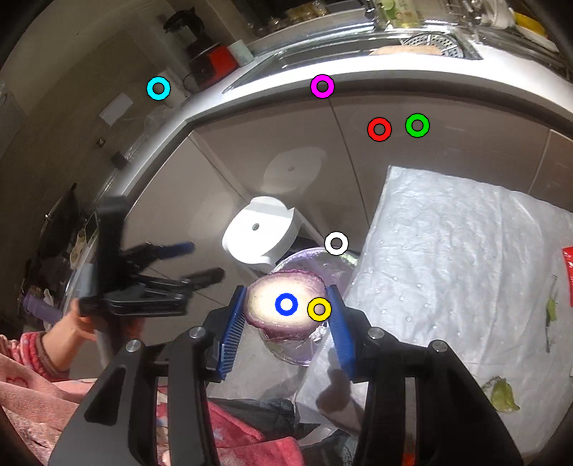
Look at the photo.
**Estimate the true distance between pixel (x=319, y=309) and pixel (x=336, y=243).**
91.3 cm

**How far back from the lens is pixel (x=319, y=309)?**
10.4 cm

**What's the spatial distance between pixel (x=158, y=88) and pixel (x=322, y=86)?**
104.0 cm

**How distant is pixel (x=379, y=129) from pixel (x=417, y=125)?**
8.0 cm

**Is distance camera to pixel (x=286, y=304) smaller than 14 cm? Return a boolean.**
true

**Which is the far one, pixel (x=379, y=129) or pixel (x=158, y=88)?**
pixel (x=158, y=88)

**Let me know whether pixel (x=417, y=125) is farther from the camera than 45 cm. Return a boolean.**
false

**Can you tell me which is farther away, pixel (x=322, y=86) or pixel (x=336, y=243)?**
pixel (x=336, y=243)

